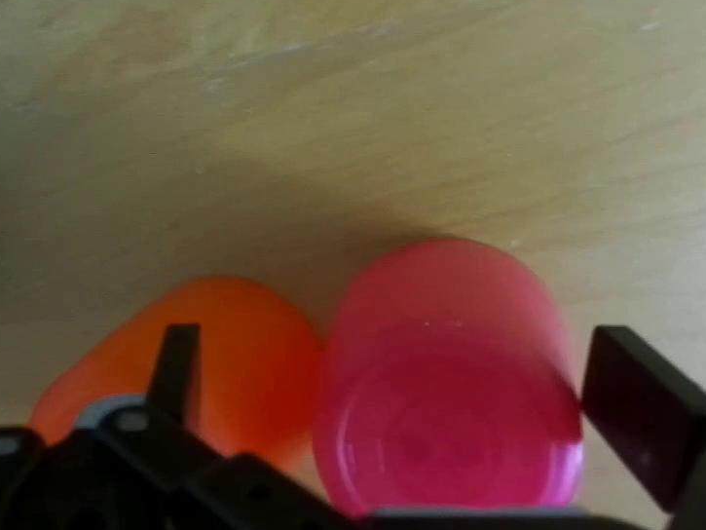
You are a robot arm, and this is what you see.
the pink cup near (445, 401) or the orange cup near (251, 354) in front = pink cup
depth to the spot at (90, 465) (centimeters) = 11
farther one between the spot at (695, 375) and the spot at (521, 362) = spot at (695, 375)
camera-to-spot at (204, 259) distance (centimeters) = 24
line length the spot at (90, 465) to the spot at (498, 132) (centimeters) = 16
